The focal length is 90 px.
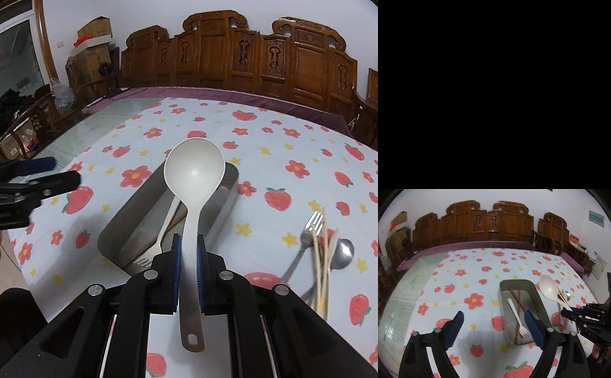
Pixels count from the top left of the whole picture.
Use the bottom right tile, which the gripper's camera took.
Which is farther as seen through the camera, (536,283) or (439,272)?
(439,272)

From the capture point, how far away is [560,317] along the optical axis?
0.819 feet

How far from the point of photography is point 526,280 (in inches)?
11.88

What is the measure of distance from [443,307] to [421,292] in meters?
0.18

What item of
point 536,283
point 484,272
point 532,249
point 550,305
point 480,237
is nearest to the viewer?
point 550,305

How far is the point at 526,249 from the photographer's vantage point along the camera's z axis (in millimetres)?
960

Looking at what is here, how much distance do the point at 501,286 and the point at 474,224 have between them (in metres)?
1.17

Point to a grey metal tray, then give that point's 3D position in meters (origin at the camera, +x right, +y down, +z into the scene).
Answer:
(539,300), at (0.141, 0.041, 0.251)

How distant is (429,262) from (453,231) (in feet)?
2.74

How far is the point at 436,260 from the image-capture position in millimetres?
524

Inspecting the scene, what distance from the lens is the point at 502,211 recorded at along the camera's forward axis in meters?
0.92

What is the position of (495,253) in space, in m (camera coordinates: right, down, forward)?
(0.008, -0.229, 0.568)

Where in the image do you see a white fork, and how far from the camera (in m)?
[517, 318], 0.250 m

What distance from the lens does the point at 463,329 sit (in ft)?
0.75

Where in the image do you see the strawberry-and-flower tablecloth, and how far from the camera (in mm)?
[468, 279], 379 mm

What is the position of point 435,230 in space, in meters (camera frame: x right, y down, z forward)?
(-0.932, -0.907, 0.971)

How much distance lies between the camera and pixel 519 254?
584mm

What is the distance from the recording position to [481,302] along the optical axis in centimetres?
30.0

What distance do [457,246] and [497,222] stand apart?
2.134ft

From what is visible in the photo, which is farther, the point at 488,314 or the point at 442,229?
the point at 442,229
